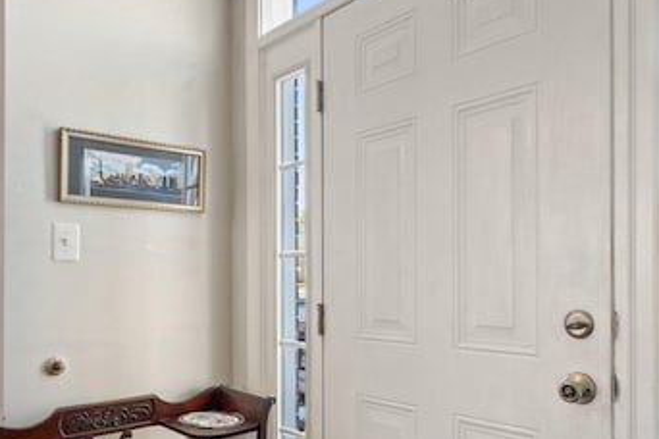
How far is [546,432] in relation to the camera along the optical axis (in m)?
1.34

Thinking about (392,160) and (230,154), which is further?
(230,154)

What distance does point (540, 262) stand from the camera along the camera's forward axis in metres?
1.39

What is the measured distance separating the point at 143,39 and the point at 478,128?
132 cm

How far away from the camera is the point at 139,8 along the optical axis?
220 centimetres

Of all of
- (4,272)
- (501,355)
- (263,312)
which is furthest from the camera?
(263,312)

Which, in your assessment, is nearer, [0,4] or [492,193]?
[492,193]

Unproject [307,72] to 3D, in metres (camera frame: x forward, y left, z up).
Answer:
(2.09, 0.08, 0.50)

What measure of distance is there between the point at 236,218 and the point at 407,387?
3.43ft

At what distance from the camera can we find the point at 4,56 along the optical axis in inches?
72.3

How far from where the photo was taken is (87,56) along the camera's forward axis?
2037 millimetres

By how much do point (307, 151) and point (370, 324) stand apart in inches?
26.2

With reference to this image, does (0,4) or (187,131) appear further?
(187,131)

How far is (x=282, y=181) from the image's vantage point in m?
2.20

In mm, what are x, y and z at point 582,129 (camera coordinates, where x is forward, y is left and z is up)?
(1347, -562, 192)

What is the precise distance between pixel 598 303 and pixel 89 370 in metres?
1.59

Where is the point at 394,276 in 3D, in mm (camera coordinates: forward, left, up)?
(1738, -192, -177)

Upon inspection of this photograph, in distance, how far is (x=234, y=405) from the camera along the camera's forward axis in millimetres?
2081

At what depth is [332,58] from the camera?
78.5 inches

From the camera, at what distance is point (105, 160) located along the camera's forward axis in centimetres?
201

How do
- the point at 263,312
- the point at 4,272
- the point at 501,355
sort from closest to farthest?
the point at 501,355 → the point at 4,272 → the point at 263,312

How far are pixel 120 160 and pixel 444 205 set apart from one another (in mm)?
1160

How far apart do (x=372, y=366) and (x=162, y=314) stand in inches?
33.7
